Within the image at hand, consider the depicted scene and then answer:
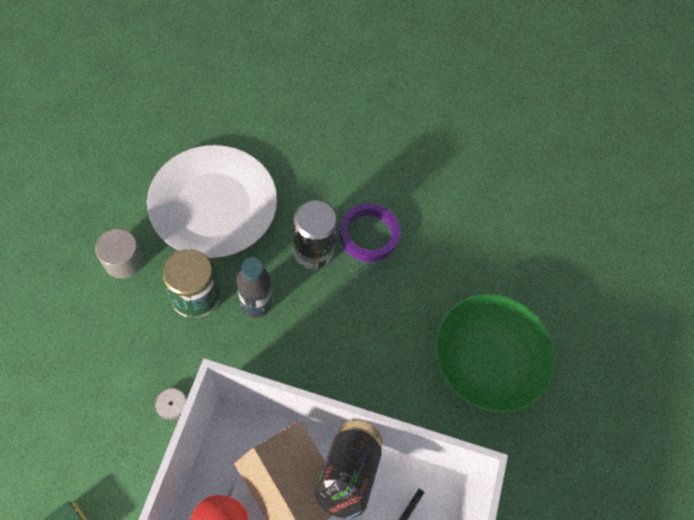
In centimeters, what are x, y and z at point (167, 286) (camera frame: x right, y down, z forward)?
(-25.7, 3.8, 96.4)

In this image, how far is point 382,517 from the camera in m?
0.953

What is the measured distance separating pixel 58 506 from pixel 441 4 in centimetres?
112.5

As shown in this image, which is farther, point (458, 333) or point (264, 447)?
point (458, 333)

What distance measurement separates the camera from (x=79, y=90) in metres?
1.202

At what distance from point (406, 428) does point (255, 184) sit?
0.509 metres

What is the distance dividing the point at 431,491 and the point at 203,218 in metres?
0.560

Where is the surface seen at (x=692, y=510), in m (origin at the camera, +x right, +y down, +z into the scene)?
(0.511, 0.372, 0.996)

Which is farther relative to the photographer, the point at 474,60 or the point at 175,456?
the point at 474,60

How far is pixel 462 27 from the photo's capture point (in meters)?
1.339

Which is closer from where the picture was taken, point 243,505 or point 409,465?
point 243,505

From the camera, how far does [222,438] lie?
978 millimetres

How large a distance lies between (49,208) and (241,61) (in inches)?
17.21

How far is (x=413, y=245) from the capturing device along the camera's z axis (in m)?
1.134

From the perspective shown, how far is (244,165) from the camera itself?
1.152 m

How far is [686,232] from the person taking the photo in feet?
3.906

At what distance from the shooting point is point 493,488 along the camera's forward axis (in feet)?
2.691
